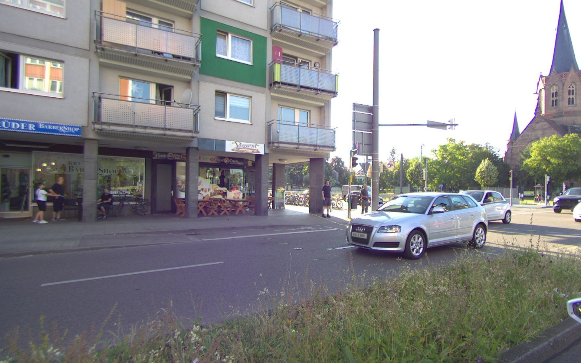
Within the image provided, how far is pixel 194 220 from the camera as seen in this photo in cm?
1188

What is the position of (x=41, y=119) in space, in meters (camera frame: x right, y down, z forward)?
(-8.76, -2.14, 10.40)

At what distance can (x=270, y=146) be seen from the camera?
1499cm

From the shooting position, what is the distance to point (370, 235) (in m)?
6.87

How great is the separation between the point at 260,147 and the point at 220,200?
3319 mm

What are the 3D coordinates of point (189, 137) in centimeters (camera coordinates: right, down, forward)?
(-445, -190, 1286)

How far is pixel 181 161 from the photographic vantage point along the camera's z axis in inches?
621

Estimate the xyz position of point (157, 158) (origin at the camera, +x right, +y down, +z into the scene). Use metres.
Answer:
(-6.87, -1.24, 15.13)

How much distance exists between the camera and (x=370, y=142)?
19.4 meters

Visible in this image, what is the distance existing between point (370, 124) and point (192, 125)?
11.5 m

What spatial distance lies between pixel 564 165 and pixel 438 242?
81.6m

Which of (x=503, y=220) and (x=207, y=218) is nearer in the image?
(x=207, y=218)

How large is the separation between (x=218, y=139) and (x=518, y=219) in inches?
587

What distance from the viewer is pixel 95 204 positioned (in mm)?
13545

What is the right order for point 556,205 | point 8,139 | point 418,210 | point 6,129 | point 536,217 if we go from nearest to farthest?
1. point 418,210
2. point 6,129
3. point 8,139
4. point 536,217
5. point 556,205

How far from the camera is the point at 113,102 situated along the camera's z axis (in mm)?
11009

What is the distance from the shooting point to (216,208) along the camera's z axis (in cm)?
1640

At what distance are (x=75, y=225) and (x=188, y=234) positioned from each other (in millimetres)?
4068

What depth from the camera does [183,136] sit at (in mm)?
12613

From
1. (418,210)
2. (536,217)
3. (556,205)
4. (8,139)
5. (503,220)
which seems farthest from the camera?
(556,205)

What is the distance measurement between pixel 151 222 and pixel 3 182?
25.6ft

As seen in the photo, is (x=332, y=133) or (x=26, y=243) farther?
(x=332, y=133)

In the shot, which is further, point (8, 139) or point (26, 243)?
point (8, 139)
